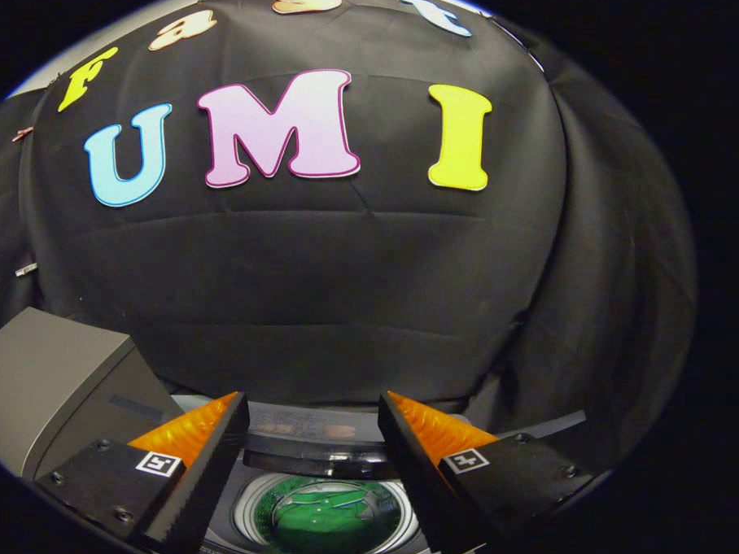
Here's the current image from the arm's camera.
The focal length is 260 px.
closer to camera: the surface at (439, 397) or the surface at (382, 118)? the surface at (382, 118)
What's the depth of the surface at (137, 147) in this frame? 15.4 in
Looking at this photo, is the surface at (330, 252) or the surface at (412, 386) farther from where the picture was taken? the surface at (412, 386)
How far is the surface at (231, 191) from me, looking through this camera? 20.6 in
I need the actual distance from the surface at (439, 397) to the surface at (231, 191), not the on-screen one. 47.8 in
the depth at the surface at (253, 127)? 18.1 in
